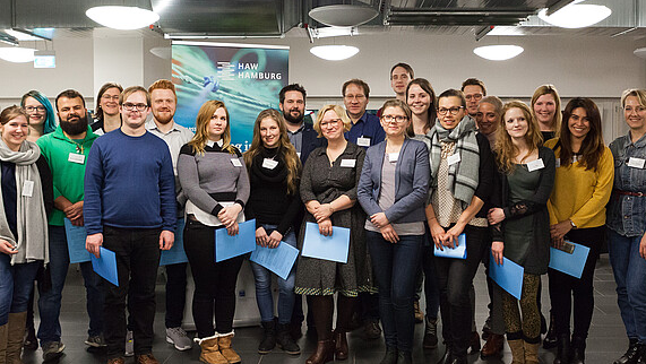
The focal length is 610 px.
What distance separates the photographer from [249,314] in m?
4.49

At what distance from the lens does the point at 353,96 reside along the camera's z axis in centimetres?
433

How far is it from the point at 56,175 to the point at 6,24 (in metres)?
4.23

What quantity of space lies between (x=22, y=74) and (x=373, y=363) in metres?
8.44

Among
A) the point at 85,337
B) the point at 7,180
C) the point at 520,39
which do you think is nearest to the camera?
the point at 7,180

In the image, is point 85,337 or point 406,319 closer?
point 406,319

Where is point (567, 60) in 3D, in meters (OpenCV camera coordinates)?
(3.87, -1.93, 9.51)

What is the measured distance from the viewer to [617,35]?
7.11 metres

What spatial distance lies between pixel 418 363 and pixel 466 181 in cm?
118

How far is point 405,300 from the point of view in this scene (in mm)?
3381

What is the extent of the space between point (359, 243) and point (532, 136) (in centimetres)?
116

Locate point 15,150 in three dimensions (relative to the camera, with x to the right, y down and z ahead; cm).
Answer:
(-165, -17, 338)

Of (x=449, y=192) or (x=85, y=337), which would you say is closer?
(x=449, y=192)

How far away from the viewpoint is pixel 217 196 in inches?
144

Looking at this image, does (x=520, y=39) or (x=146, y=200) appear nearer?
(x=146, y=200)

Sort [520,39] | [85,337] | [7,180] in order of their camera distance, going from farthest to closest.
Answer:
[520,39] > [85,337] > [7,180]

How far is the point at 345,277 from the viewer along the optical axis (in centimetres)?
359

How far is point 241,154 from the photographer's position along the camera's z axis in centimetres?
403

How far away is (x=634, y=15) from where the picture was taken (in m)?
6.54

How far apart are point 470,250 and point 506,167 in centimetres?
50

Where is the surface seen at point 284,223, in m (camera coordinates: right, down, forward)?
(-0.23, 0.25, 3.80)

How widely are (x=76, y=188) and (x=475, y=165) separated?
2341mm

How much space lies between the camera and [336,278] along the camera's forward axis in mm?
3657
